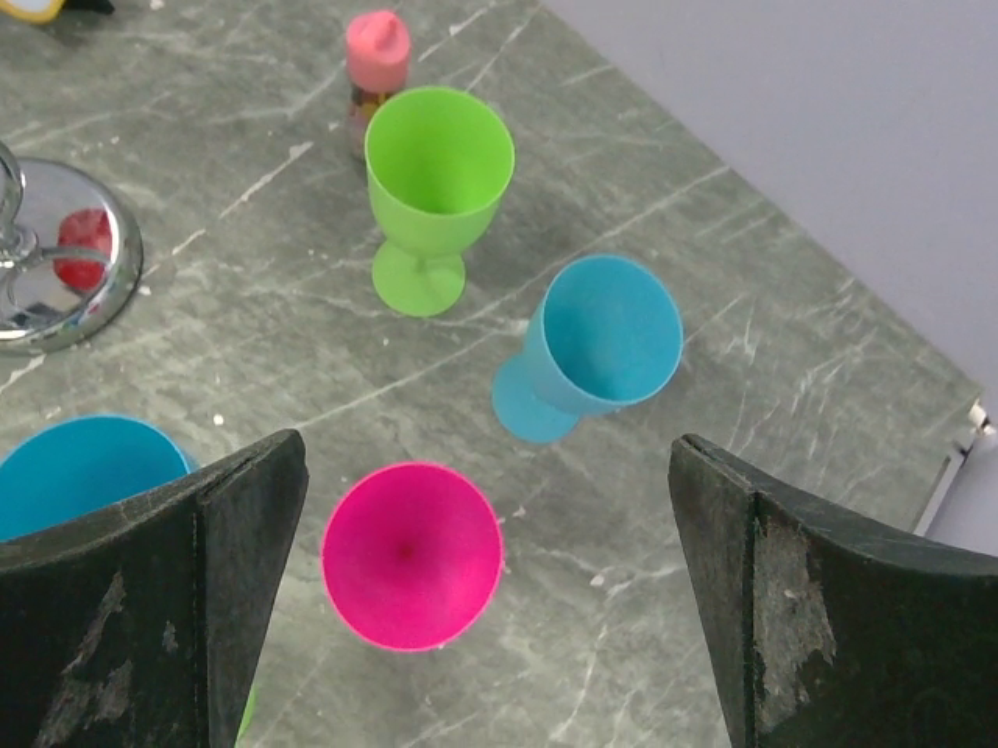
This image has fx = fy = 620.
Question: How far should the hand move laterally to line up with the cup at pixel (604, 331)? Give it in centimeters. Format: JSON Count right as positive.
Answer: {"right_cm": 6.2}

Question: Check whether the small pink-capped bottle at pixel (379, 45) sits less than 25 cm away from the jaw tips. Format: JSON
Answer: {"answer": false}

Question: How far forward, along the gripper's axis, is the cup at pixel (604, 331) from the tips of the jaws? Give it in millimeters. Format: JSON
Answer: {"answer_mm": 188}

